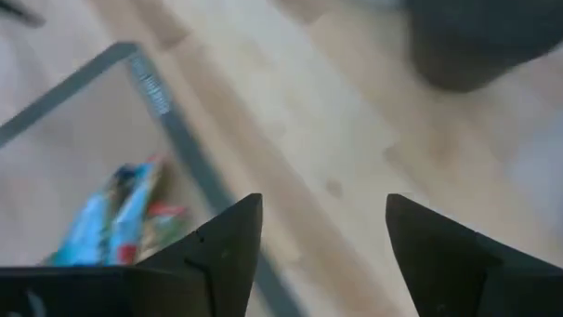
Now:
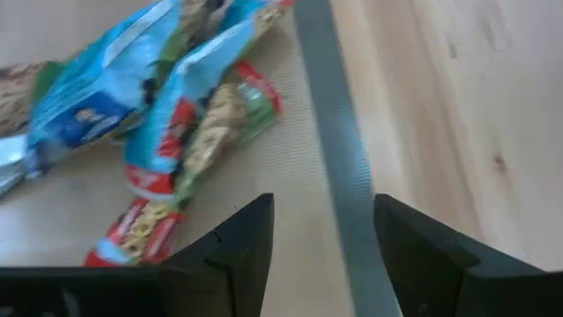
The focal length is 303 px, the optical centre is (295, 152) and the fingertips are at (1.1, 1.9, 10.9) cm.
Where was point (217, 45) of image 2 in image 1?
[131, 204]
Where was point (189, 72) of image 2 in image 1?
[121, 225]
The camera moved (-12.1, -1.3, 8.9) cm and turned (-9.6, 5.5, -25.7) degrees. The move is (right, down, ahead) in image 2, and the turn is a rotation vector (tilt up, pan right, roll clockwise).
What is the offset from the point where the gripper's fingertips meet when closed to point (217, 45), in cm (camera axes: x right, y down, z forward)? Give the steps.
Match in image 1: (131, 204)
Lens distortion: small
Corrected for the turn = (131, 204) rotated by (9.6, -5.5, 25.7) degrees = (96, 68)
Disparity in x = 96 - 217 = -121 px
Pixels from centre = 96 - 295 = -199 px
Depth = (focal length * move right - pixels from centre * move ahead) / disparity = (303 * (-12.1) - (-199) * 8.9) / (-121) = (-3666.3 - (-1771.1)) / (-121) = -1895.2 / (-121) = 15.7 cm
Right of the camera = (x - centre x) * depth / focal length = (217 - 295) * 15.7 / 303 = -4.0 cm
Down from the camera = (y - centre y) * depth / focal length = (45 - 152) * 15.7 / 303 = -5.5 cm
From the fingertips = (right, down, depth) - fingertips = (-4.0, -5.5, 15.7) - (1.1, 1.9, 10.9) = (-5.1, -7.4, 4.8) cm
Between the fingers? no
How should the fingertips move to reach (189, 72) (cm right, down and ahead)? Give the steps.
Match in image 1: (121, 225)
Lens distortion: small
Corrected for the turn = (121, 225) rotated by (9.6, -5.5, 25.7) degrees = (77, 84)
Disparity in x = 77 - 189 = -112 px
Pixels from centre = 77 - 295 = -218 px
Depth = (focal length * move right - pixels from centre * move ahead) / disparity = (303 * (-12.1) - (-218) * 8.9) / (-112) = (-3666.3 - (-1940.2)) / (-112) = -1726.1 / (-112) = 15.4 cm
Right of the camera = (x - centre x) * depth / focal length = (189 - 295) * 15.4 / 303 = -5.4 cm
Down from the camera = (y - centre y) * depth / focal length = (72 - 152) * 15.4 / 303 = -4.1 cm
From the fingertips = (right, down, depth) - fingertips = (-5.4, -4.1, 15.4) - (1.1, 1.9, 10.9) = (-6.5, -6.0, 4.5) cm
Between the fingers? no
